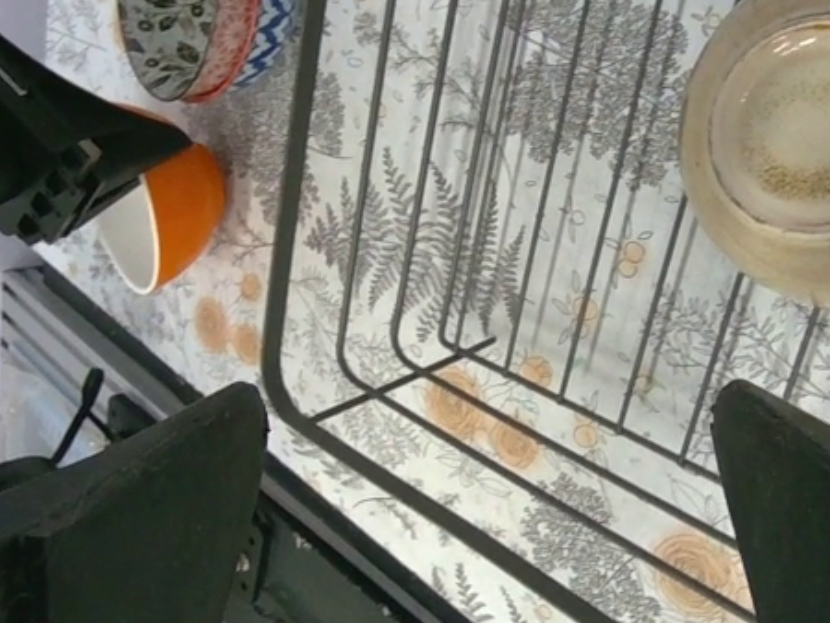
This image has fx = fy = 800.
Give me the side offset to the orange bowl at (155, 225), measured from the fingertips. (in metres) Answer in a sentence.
The left/right gap between the gripper fingers and the orange bowl at (155, 225) measures 0.201 m to the left.
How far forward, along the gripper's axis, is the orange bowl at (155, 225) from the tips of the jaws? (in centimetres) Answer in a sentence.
Only counting the approach direction, the orange bowl at (155, 225) is forward of the fingertip plane by 25.8 cm.
